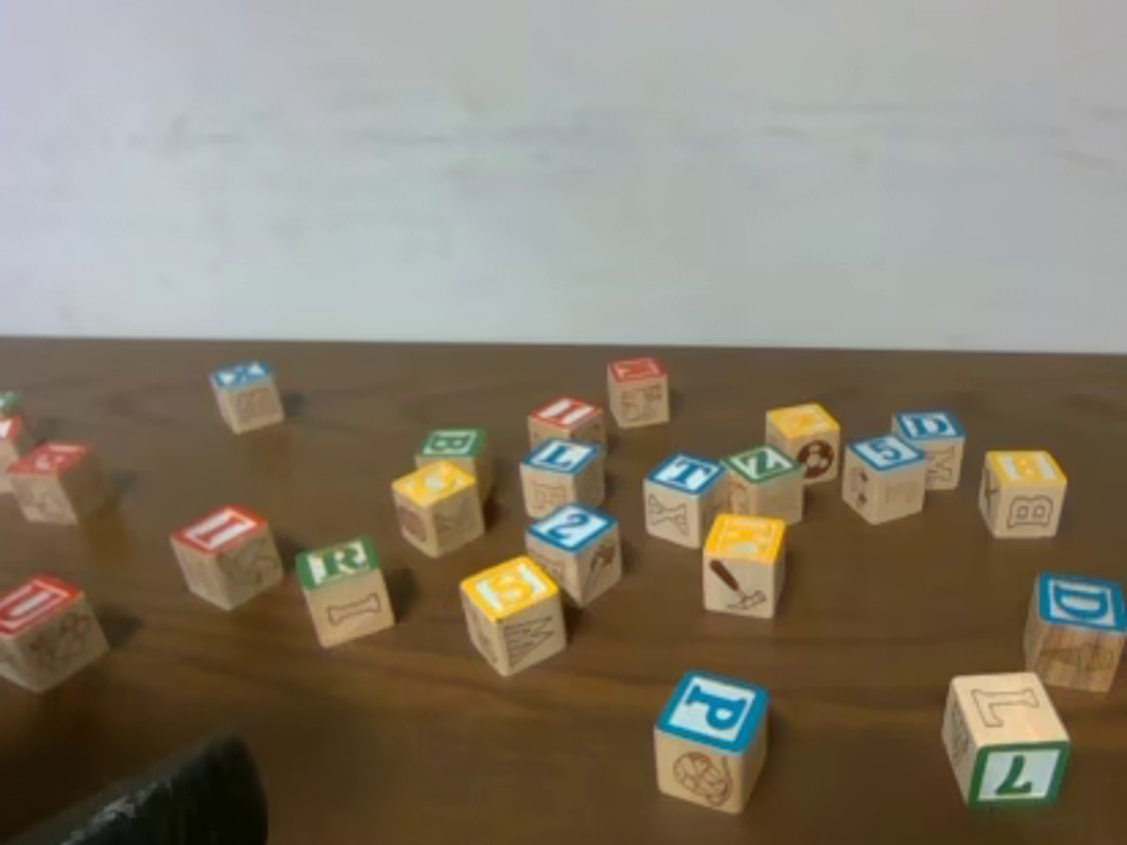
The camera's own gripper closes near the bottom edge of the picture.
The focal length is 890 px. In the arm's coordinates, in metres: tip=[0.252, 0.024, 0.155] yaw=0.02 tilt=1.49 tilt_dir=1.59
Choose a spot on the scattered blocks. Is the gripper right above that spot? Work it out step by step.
Scattered blocks: pixel (553, 526)
Where the gripper would land: below the image
Offset right in the image ≈ -0.068 m
Offset up in the image ≈ 0.259 m
Image right, in the arm's axes = (cos(yaw), sin(yaw)) = (cos(0.02), sin(0.02)) = (1.000, 0.020)
Image up, in the arm's axes = (-sin(yaw), cos(yaw)) = (-0.020, 1.000)
Move = offset right × image right + offset up × image up = -0.068 × (1.000, 0.020) + 0.259 × (-0.020, 1.000) = (-0.073, 0.258) m
Goal = tip + move = (0.252, 0.024) + (-0.073, 0.258) = (0.179, 0.282) m
Distance to move = √((-0.073)² + 0.258²) = 0.268 m
Lined up (within 0.02 m)? 0.268 ≥ 0.02, so no
